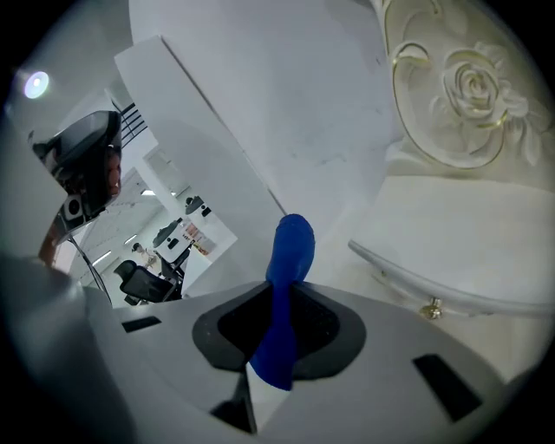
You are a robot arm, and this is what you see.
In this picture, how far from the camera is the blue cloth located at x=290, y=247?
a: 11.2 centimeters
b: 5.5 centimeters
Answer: a
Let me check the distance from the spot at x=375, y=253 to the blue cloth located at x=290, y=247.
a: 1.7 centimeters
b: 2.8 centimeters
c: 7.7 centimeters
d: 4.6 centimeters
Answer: c
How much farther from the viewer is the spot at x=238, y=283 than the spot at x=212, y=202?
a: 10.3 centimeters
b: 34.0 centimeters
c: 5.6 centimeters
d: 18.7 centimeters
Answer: a
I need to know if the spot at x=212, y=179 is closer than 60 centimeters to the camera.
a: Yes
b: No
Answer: a
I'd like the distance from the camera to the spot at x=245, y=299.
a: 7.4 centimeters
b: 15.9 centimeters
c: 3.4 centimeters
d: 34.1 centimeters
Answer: a
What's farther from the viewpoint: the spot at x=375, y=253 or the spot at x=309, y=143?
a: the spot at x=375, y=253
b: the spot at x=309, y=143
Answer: b
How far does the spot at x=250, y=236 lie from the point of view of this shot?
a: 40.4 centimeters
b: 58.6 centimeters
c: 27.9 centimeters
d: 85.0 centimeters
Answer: b
